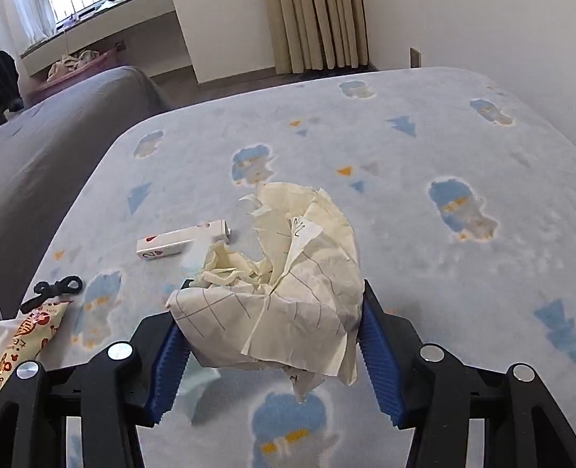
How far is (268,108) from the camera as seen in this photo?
1.591 feet

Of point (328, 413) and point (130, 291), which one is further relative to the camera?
point (130, 291)

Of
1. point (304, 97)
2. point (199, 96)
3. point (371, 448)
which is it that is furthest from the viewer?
point (199, 96)

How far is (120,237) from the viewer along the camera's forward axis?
1.062ft

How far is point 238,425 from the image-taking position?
7.02 inches

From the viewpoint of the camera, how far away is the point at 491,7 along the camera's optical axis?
1.598 feet

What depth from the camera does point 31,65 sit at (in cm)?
172.0

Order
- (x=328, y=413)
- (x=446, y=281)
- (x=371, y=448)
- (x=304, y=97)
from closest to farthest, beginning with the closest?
(x=371, y=448), (x=328, y=413), (x=446, y=281), (x=304, y=97)

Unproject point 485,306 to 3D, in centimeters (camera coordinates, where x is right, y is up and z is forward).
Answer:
(14.2, -5.4, 20.1)

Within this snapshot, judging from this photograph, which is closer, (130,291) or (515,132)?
(130,291)

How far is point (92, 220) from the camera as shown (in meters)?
0.356

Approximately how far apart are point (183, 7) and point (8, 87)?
3.960 feet

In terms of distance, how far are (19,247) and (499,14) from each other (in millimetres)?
1100

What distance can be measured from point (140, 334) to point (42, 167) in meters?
0.713

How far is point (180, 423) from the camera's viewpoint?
0.181 meters

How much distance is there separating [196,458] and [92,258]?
23.8cm

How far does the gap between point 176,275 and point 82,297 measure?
10.5cm

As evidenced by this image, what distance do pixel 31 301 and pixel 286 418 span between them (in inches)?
9.84

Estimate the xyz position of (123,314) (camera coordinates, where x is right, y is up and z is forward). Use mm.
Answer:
(-140, -71, 250)

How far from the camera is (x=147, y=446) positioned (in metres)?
0.169

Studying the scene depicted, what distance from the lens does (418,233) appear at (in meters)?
0.261

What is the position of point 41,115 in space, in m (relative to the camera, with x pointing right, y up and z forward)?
(-0.791, 0.371, 0.782)

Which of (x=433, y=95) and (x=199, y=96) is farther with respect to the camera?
(x=199, y=96)
